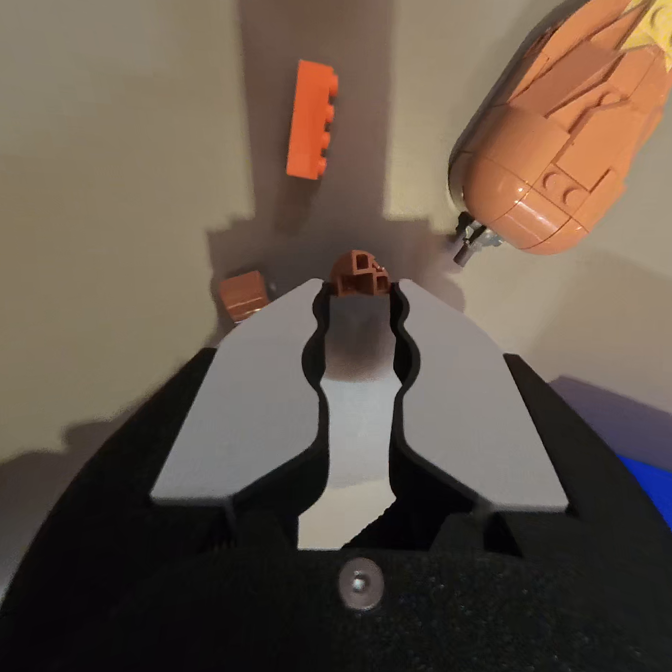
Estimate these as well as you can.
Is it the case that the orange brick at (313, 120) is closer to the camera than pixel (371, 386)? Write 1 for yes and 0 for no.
1

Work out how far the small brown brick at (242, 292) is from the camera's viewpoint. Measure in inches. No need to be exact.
Around 6 in.

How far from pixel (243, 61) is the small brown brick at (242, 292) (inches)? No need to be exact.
Straight line: 3 in.

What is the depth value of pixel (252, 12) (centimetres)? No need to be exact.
The camera is 12 cm from pixel (252, 12).

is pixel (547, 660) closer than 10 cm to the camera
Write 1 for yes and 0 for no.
1

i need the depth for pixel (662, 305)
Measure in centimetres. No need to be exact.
Its depth is about 16 cm.

